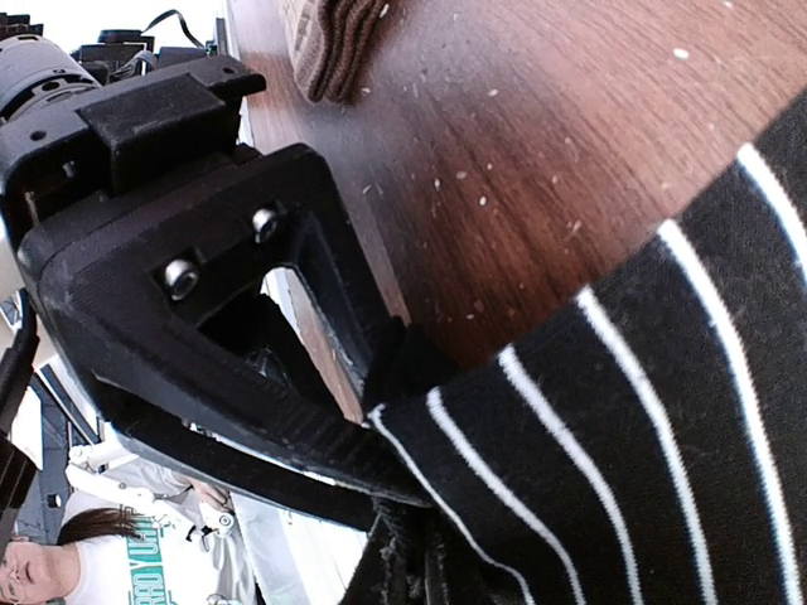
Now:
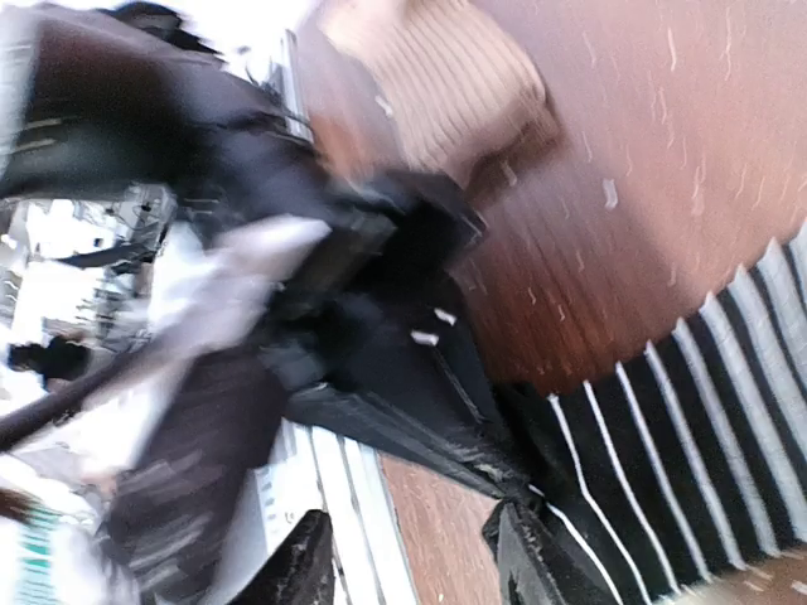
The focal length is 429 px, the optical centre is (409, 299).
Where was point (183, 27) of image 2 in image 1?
out of view
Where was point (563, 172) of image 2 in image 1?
out of view
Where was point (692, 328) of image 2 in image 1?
[772, 161]
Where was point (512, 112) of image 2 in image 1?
out of view
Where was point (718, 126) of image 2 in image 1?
out of view
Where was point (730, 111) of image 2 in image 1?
out of view
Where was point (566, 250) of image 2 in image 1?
[468, 74]
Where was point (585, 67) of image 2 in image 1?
out of view
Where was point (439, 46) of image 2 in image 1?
out of view
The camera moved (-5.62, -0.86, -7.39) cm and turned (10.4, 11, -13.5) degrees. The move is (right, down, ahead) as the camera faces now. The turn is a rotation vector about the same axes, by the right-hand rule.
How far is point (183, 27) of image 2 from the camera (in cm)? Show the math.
Same point in image 1: out of view, so can't triangulate
Depth by eye ≈ 14.0 cm
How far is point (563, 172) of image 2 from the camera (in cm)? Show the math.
Same point in image 1: out of view, so can't triangulate
Depth by eye ≈ 16.5 cm
